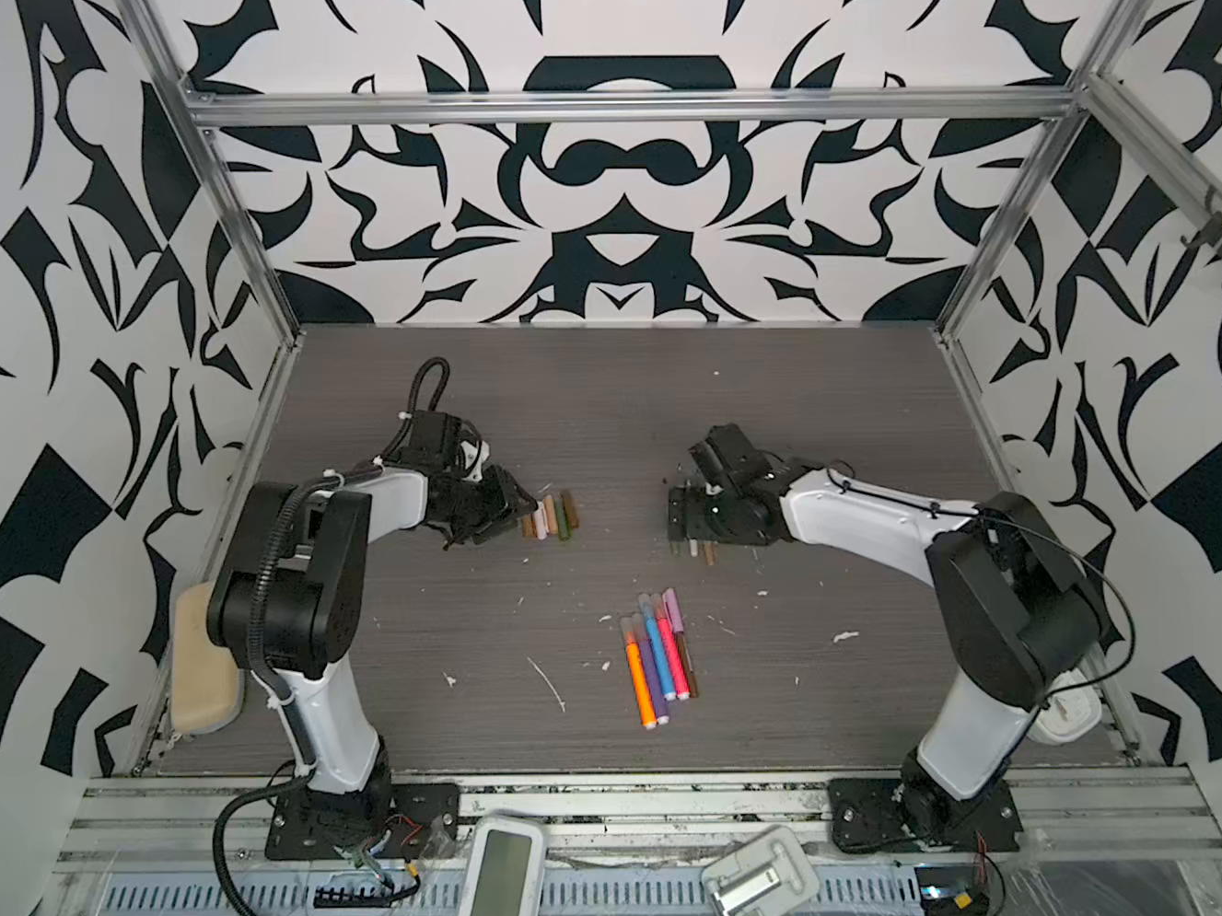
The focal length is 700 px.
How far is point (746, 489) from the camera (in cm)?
71.3
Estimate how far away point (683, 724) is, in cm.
81.8
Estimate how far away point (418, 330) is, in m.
1.248
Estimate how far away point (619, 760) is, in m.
0.797
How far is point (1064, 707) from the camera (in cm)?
80.2
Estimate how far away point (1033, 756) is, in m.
0.794
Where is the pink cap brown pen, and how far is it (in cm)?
(676, 614), 89.3 cm
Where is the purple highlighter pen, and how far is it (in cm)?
(647, 665), 85.1 cm
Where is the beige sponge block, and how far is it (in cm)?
(200, 704), 80.1 cm
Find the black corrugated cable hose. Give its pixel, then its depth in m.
(299, 770), 0.619 m
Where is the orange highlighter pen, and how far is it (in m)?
(640, 688), 0.836 m
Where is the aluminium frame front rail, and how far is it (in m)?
(584, 820), 0.763 m
